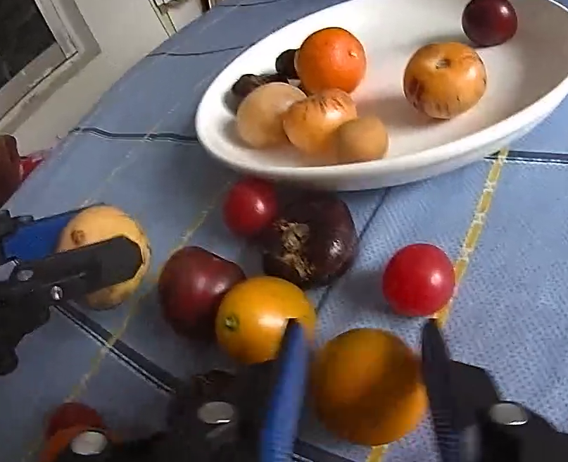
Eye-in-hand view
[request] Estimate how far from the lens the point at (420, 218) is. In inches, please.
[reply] 7.6 inches
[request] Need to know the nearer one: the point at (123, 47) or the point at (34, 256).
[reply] the point at (34, 256)
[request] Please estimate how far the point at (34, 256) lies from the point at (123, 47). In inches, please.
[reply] 55.7 inches
